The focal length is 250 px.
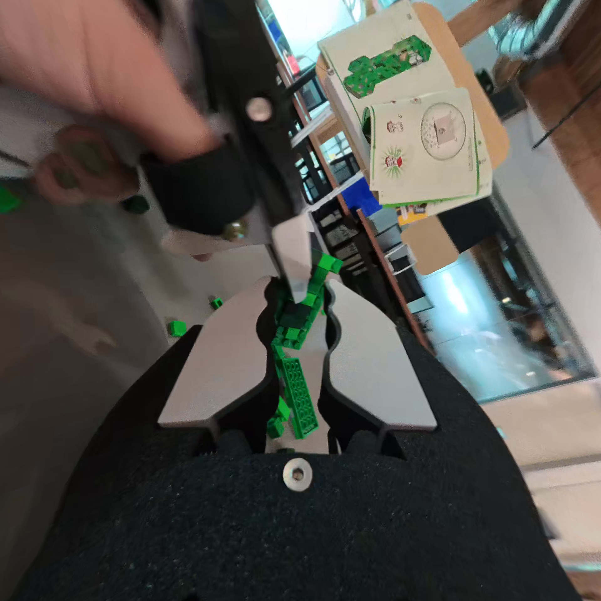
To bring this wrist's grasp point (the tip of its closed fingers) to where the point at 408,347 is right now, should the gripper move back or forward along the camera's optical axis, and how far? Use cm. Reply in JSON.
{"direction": "back", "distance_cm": 5.8}

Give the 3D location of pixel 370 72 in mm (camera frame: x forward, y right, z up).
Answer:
(442, 123, 399)

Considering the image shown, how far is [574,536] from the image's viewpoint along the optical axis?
3.203 m

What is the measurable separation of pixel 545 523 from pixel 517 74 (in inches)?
191.71

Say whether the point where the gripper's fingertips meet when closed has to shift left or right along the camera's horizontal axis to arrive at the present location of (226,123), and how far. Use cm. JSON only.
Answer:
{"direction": "left", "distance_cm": 2.5}

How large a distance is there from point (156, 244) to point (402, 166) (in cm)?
38.6

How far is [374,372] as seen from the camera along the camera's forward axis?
7.5 centimetres

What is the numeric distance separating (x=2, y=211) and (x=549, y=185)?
14.558 feet

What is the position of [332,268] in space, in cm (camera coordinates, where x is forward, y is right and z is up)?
(14.9, 1.9, 1.9)

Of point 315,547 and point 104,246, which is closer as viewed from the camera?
point 315,547

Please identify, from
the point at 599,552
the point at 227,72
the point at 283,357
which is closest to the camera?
the point at 227,72

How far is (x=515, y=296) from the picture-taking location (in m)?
3.261

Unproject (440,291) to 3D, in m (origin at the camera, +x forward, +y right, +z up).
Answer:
(3.545, 1.973, 0.121)

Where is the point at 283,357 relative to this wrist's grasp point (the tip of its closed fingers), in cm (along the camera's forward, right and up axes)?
(7.7, -1.5, -6.0)

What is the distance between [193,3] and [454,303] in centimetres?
405.8

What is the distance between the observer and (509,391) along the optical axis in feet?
11.074

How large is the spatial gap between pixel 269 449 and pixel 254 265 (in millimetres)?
167

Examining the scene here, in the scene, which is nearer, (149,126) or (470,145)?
(149,126)

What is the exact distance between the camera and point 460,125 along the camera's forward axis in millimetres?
407

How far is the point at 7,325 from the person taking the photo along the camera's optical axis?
0.278 feet

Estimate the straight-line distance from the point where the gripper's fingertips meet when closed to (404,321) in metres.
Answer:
1.706

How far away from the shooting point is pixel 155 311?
13.6 cm

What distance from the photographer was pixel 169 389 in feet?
0.229

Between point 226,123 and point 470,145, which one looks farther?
point 470,145

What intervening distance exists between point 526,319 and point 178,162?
4326mm

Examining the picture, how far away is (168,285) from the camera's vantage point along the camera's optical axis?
15.1 cm

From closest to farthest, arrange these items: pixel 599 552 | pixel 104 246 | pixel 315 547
pixel 315 547 → pixel 104 246 → pixel 599 552
